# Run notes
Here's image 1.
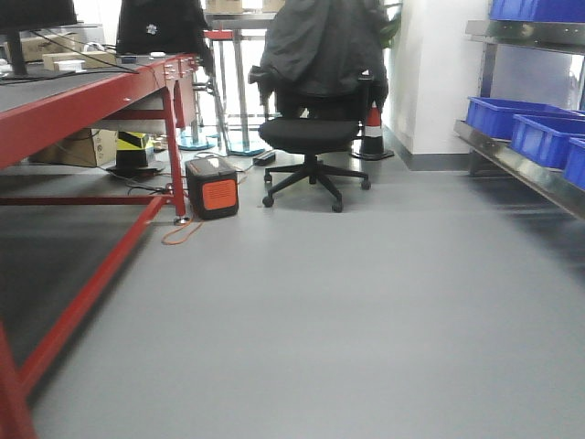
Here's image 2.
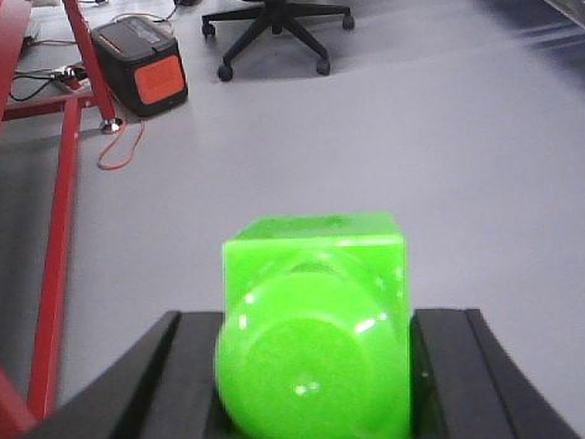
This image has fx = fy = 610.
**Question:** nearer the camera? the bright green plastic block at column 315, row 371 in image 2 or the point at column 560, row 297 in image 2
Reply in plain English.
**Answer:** For the bright green plastic block at column 315, row 371 in image 2 versus the point at column 560, row 297 in image 2, closer to the camera is the bright green plastic block at column 315, row 371 in image 2.

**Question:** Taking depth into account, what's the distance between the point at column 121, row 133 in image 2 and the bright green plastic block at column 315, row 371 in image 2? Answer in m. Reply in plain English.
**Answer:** The bright green plastic block at column 315, row 371 in image 2 lies at a distance from the point at column 121, row 133 in image 2 of about 2.13 meters.

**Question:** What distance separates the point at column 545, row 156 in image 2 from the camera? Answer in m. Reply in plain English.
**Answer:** Along the camera's viewing axis, the point at column 545, row 156 in image 2 is 1.87 meters out.

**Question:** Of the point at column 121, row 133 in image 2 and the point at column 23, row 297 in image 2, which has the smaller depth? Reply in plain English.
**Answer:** When the point at column 121, row 133 in image 2 and the point at column 23, row 297 in image 2 are compared by distance to the camera, the closer is the point at column 23, row 297 in image 2.

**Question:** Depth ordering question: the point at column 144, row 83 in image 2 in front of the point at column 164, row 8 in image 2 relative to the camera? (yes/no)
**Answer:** yes

